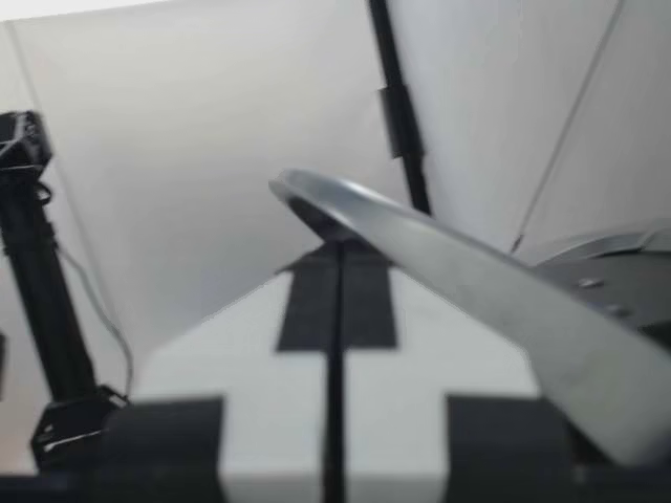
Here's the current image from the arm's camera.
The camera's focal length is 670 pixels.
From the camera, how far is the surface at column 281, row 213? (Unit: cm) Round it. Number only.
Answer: 85
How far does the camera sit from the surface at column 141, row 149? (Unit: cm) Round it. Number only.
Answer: 82
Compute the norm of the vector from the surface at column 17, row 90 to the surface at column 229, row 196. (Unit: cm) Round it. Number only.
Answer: 28
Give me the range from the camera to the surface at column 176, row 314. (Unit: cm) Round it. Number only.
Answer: 89
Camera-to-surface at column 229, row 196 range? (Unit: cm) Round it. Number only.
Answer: 84
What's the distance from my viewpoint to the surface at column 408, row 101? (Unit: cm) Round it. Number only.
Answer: 77
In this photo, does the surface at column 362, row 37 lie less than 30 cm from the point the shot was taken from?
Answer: No
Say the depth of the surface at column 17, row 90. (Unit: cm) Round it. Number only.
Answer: 79
